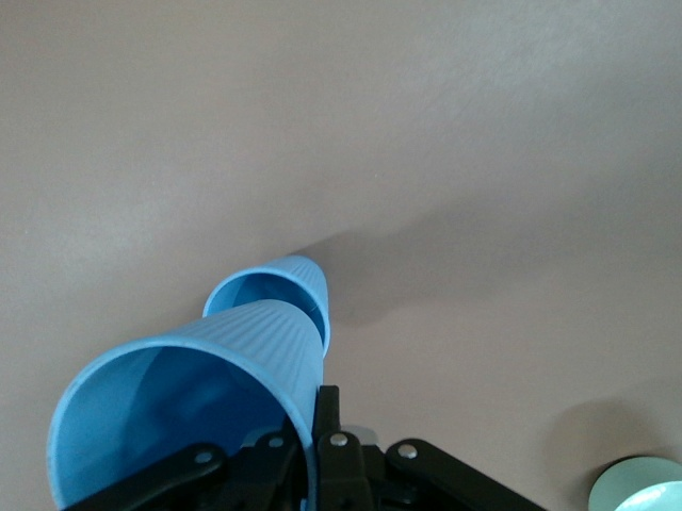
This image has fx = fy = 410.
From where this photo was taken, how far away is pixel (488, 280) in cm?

34.9

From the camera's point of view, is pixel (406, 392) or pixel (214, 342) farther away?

pixel (406, 392)

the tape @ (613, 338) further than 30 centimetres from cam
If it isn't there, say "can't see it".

can't see it

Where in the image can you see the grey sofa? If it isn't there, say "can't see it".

can't see it

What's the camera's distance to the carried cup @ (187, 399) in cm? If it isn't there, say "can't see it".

18.5

